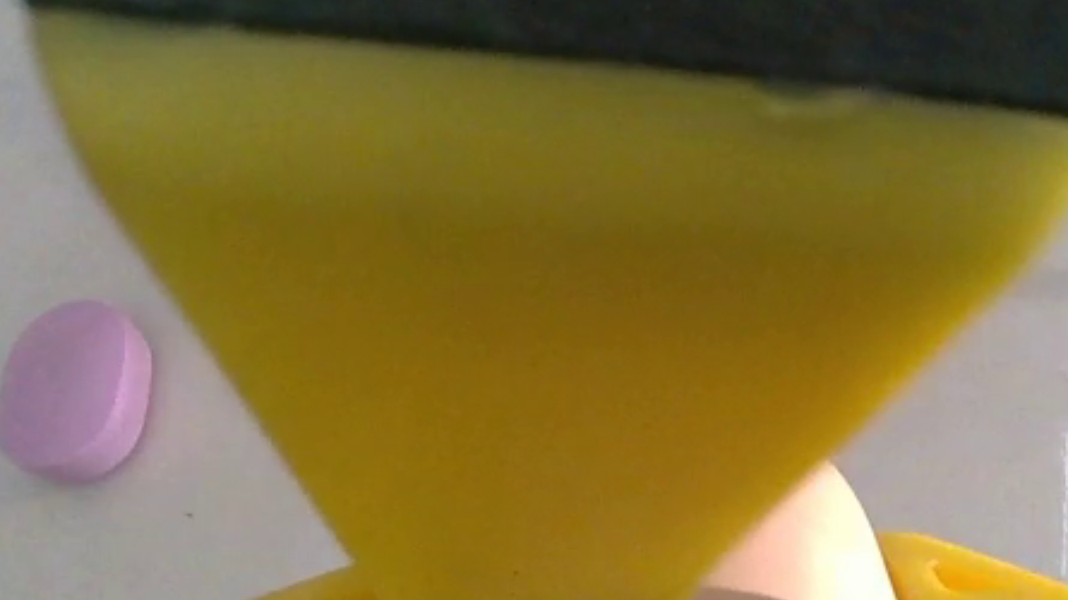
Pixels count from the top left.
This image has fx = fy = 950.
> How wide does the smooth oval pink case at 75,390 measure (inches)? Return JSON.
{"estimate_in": 1.8}
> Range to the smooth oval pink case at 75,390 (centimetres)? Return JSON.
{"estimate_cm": 30.3}
